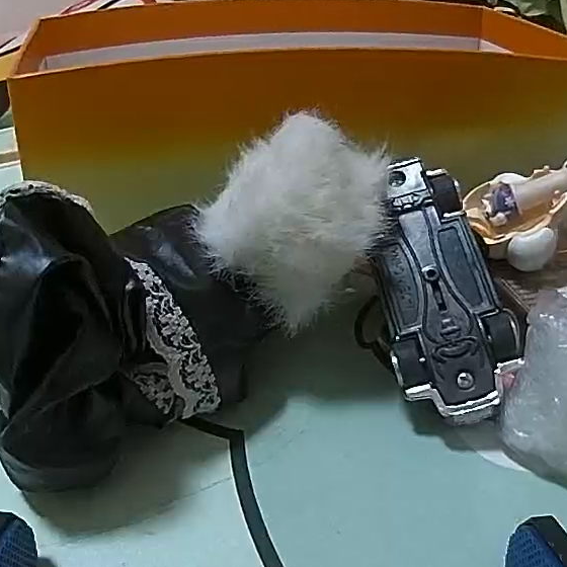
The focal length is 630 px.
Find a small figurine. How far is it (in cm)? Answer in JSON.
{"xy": [524, 206], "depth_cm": 16.0}
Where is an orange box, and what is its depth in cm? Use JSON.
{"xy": [322, 99], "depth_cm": 18.7}
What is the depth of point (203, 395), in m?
0.143
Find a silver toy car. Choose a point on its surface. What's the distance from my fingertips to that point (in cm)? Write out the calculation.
Where the fingertips would meet: pixel (262, 516), depth ≈ 13.1 cm
Silver toy car: pixel (438, 292), depth ≈ 14.5 cm
Ahead = object depth − fingertip depth = 14.5 − 13.1 = 1.4 cm
Right of the fingertips ≈ 4.2 cm
Down from the fingertips ≈ -4.9 cm
Total distance = √(ahead² + right² + down²) = √(1.4² + 4.2² + (-4.9)²) = 6.6 cm
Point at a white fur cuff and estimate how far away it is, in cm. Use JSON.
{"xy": [299, 218], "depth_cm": 13.6}
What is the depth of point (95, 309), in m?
0.119
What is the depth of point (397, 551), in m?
0.124
